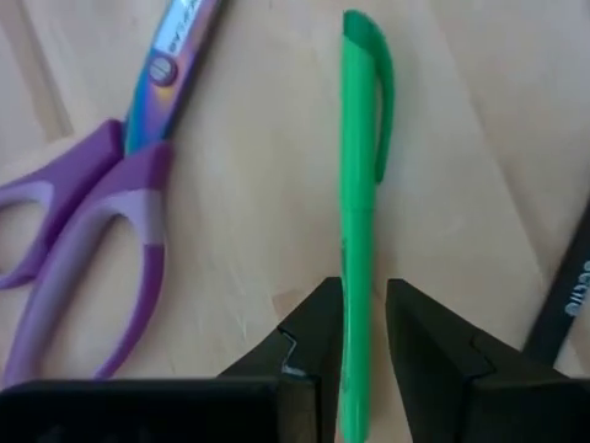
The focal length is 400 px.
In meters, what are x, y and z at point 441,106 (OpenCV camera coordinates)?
(0.050, -0.039, 0.131)

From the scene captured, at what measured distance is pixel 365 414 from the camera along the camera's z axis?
12.6 cm

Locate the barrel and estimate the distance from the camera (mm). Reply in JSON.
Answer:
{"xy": [358, 263], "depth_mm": 126}

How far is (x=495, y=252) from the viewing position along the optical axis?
12.7 centimetres

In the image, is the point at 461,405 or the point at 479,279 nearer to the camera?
the point at 461,405

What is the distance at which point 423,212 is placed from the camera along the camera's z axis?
131 mm

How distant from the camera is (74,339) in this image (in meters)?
0.145

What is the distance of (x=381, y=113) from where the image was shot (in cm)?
13.3

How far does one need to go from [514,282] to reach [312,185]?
0.075 m

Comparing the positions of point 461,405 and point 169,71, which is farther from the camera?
point 169,71

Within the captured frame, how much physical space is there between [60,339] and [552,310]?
16.7 centimetres

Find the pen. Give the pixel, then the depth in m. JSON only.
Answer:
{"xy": [361, 148], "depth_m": 0.127}

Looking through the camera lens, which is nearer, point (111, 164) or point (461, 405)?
point (461, 405)

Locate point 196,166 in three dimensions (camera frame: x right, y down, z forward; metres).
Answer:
(-0.034, -0.019, 0.141)

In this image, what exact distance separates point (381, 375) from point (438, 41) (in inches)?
4.52

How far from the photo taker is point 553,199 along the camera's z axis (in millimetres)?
125

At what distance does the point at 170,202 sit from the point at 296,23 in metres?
0.076

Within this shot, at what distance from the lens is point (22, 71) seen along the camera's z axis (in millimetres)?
151

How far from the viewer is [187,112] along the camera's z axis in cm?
14.2
